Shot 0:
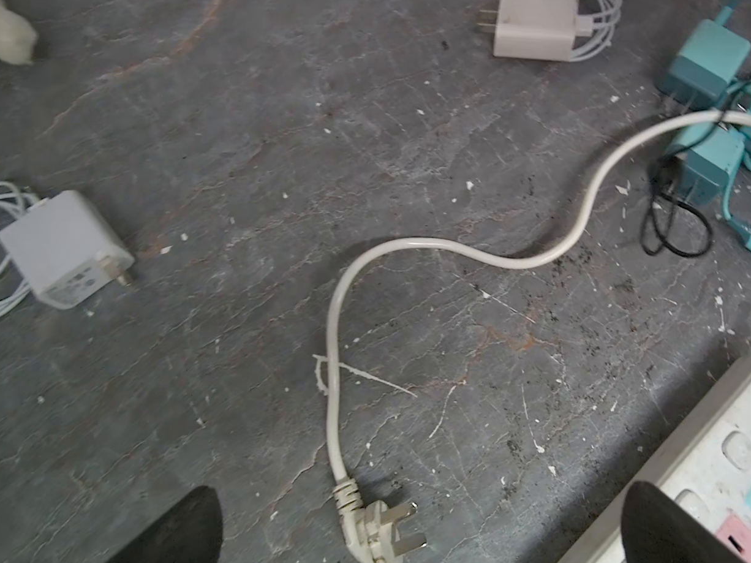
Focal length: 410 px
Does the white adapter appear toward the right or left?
left
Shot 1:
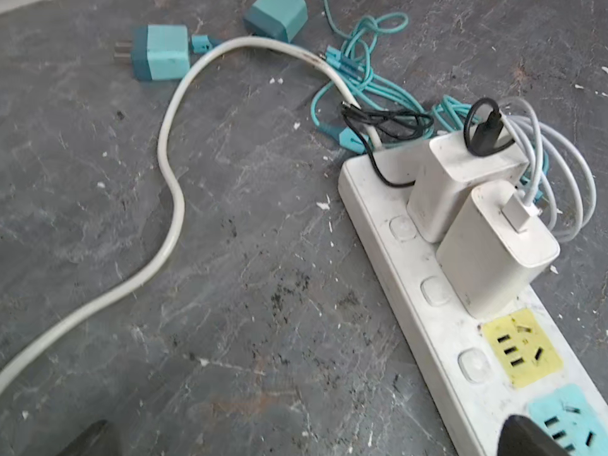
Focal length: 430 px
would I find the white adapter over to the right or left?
right
